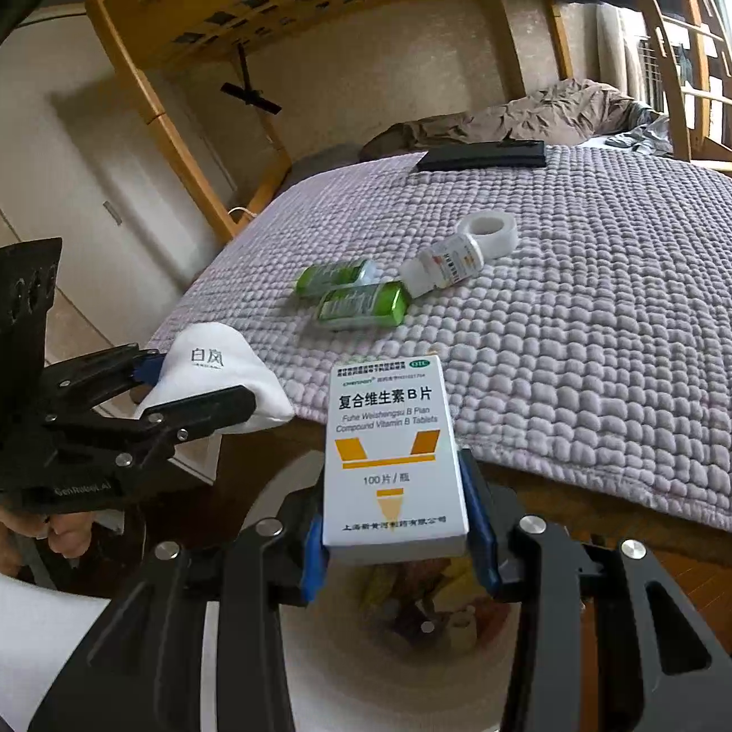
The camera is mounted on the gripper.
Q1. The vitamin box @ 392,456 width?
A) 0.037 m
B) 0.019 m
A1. A) 0.037 m

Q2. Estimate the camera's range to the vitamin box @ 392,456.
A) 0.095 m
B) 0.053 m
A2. A) 0.095 m

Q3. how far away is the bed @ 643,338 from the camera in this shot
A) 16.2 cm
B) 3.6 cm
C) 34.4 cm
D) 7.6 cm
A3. A) 16.2 cm

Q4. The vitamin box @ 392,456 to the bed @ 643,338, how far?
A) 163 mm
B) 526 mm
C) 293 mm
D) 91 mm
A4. A) 163 mm

